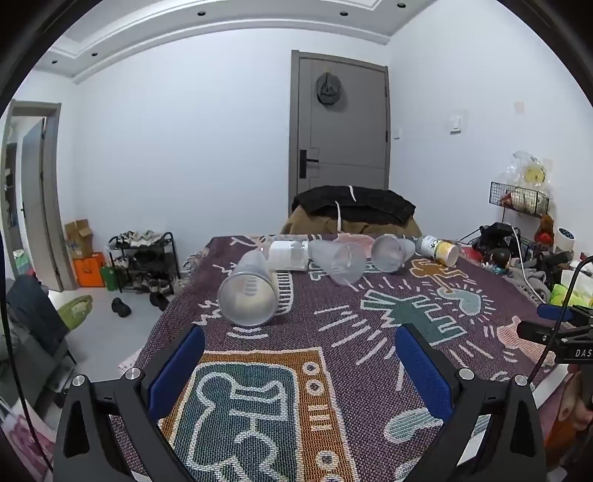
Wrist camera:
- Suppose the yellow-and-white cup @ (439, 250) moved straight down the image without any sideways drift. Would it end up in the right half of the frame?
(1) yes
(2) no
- (1) yes
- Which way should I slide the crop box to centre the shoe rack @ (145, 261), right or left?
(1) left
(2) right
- (1) left
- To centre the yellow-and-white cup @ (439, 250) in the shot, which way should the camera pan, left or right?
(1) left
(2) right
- (2) right
